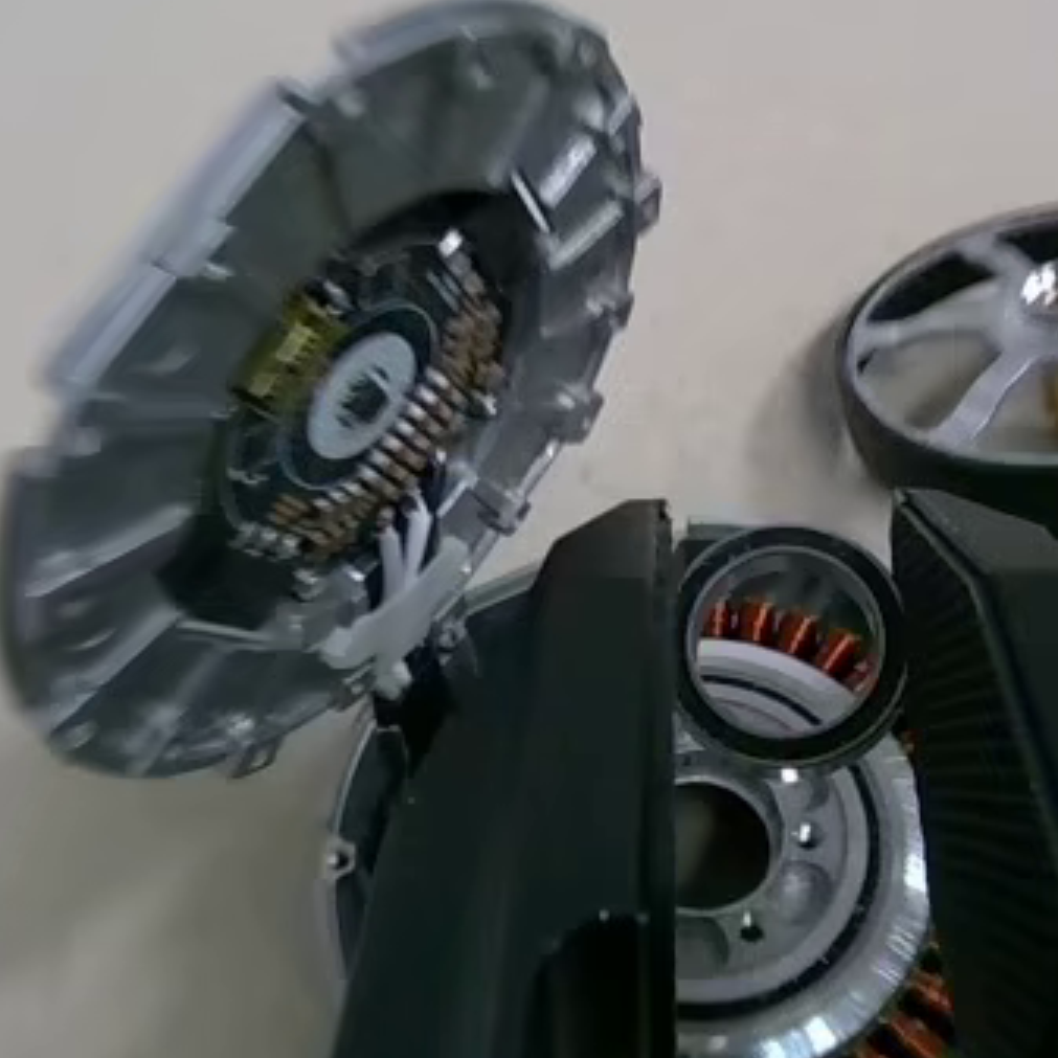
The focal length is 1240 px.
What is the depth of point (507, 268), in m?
0.151
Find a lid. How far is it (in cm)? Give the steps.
Pixel: (324, 381)
Edge pixels: (58, 746), (592, 28)
Apparent size = √((592 - 58)² + (746 - 28)²) = 895 px
Real size ≈ 8.8 cm
Depth = focal length · real size / apparent size = 1240 · 8.8 / 895 = 12.2 cm
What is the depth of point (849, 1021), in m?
0.144
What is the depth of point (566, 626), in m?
0.075
